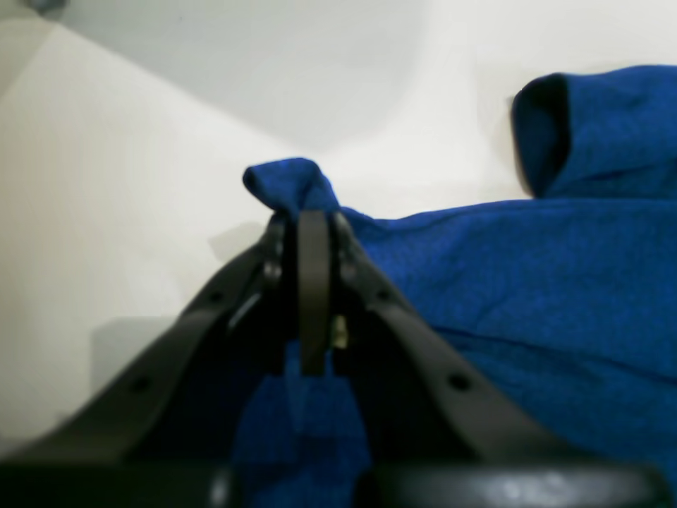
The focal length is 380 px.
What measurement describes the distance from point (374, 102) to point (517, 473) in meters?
0.165

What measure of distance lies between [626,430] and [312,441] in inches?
4.76

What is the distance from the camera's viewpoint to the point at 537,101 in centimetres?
17.3

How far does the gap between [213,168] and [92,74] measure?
7.9cm

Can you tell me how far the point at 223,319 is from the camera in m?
0.077

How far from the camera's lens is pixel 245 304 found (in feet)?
0.273

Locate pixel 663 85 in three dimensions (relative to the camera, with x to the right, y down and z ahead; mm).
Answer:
(130, -68, 165)

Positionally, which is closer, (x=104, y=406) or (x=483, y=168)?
(x=104, y=406)

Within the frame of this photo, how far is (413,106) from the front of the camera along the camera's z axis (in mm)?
178

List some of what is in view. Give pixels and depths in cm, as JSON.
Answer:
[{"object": "t-shirt", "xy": [550, 296], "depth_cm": 15.8}]

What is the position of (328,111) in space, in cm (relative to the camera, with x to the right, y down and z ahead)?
(-0.5, -6.5, 17.7)

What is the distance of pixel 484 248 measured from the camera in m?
0.158

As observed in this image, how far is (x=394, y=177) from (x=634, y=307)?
10.7 centimetres

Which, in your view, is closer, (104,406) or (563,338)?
(104,406)

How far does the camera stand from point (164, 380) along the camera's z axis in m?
0.059

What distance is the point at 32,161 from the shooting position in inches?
6.83

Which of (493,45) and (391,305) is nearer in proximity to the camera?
(391,305)

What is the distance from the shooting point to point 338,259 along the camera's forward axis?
9.9 cm
